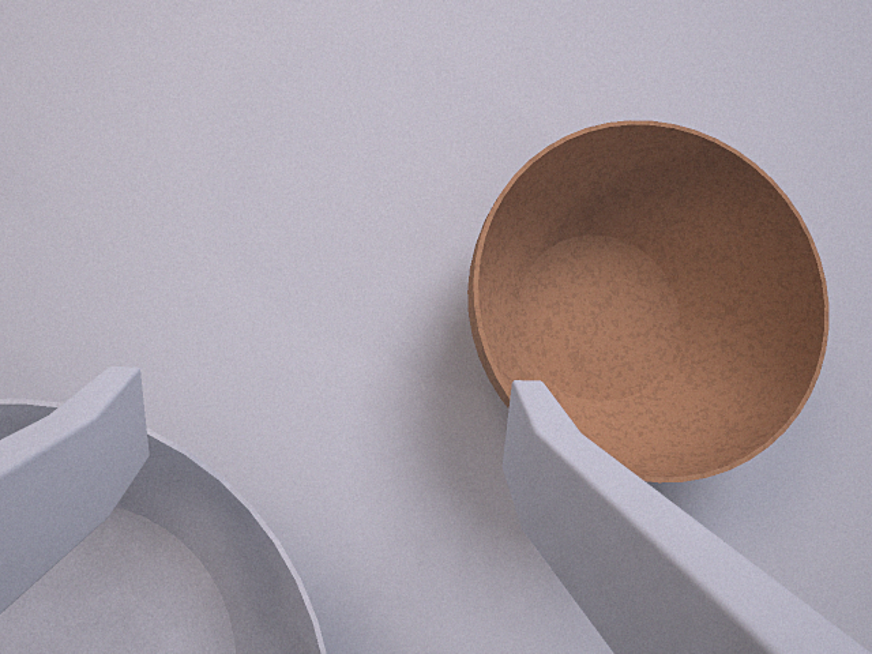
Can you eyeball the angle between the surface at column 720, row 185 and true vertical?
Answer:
roughly 14 degrees
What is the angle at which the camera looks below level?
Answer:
roughly 78 degrees
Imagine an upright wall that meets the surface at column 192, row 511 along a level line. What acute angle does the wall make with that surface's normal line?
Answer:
roughly 49 degrees
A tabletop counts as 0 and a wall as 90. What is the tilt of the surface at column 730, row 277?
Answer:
roughly 52 degrees
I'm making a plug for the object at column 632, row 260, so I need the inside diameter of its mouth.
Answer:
roughly 4 inches
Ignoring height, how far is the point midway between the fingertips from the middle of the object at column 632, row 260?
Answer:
roughly 4 inches
